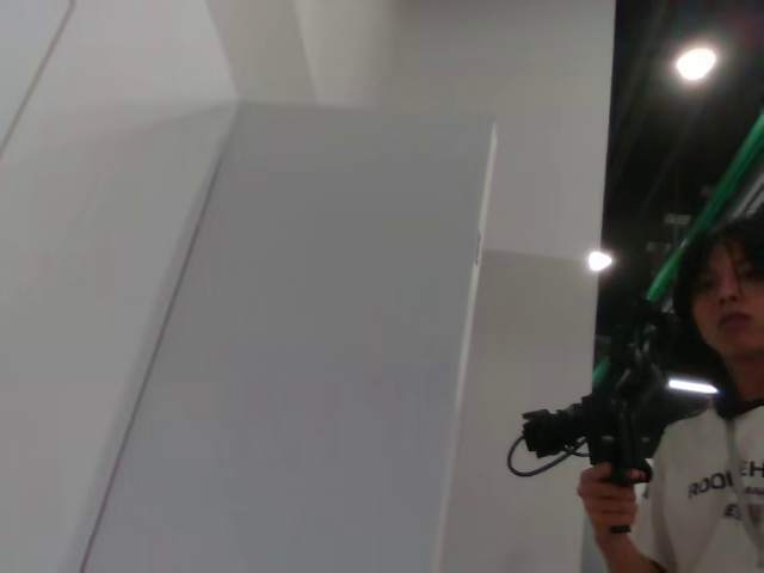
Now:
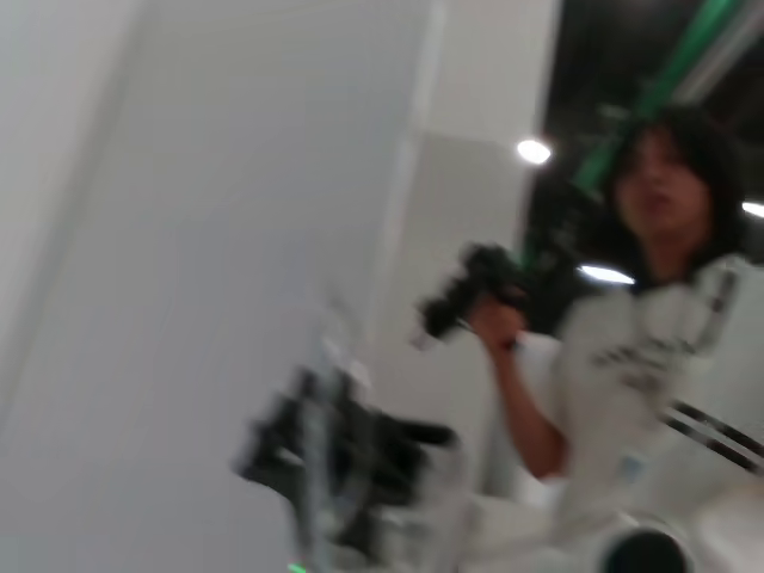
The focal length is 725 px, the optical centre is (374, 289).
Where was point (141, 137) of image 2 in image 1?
[224, 278]
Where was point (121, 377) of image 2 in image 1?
[204, 515]
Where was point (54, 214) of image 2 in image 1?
[144, 354]
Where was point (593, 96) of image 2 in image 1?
[659, 206]
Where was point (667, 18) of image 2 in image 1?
[728, 128]
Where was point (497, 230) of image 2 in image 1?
[572, 346]
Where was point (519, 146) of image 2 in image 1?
[588, 259]
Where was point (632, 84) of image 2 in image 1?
[698, 192]
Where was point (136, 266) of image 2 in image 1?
[219, 401]
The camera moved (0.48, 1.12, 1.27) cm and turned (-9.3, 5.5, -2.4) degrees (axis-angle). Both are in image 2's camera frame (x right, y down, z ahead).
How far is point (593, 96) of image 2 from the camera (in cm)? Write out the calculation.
In image 1: (659, 206)
Lens distortion: small
Corrected for the turn = (659, 206) rotated by (9.3, -5.5, 2.4) degrees = (594, 99)
Parallax in y = 99 − 96 = 3 px, too small to triangulate
Estimated depth ≈ 483.7 cm
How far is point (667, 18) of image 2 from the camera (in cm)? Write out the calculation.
In image 1: (728, 128)
Lens distortion: small
Corrected for the turn = (728, 128) rotated by (9.3, -5.5, 2.4) degrees = (669, 23)
Parallax in y = 23 − 18 = 5 px, too small to triangulate
Estimated depth ≈ 408.2 cm
